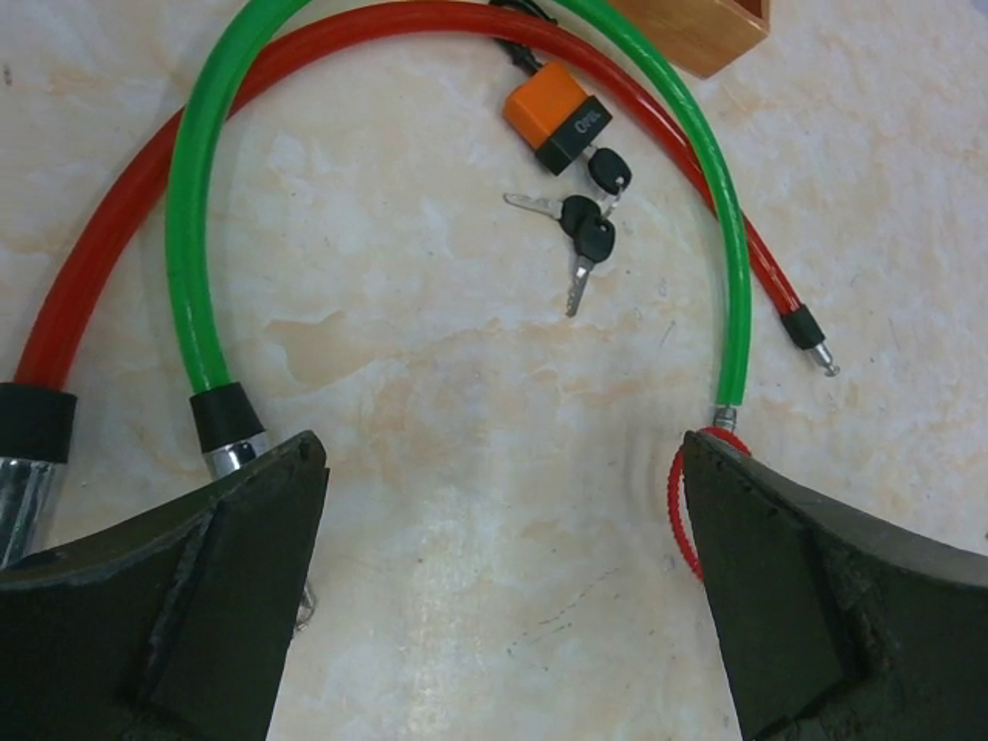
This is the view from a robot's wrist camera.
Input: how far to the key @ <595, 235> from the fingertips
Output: 17.9 cm
